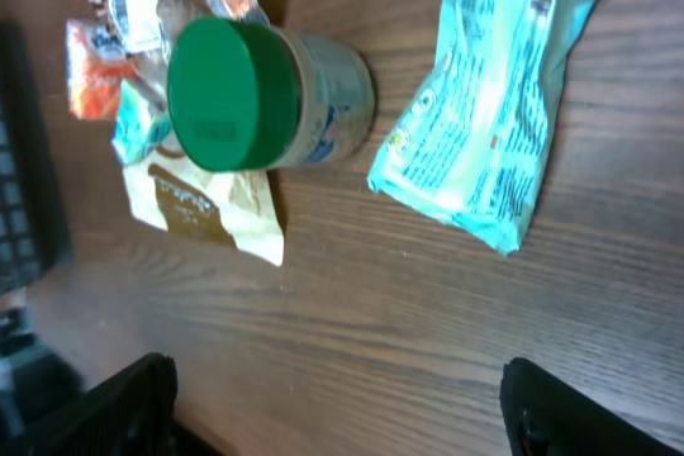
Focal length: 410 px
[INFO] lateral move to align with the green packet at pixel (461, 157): right by 4.7cm
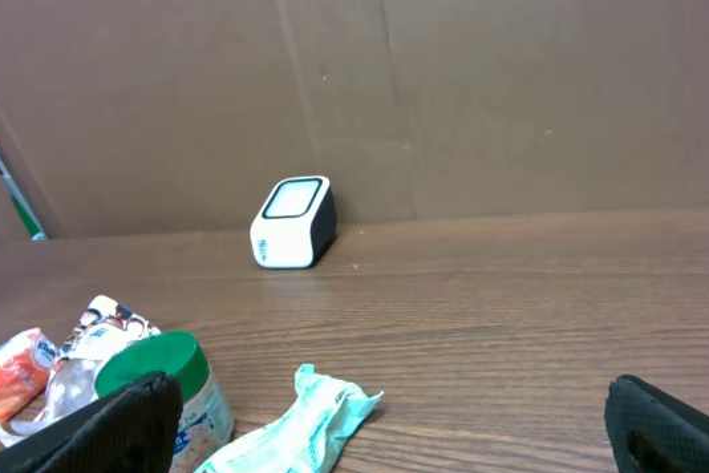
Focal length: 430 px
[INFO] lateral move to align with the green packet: left by 7.2cm
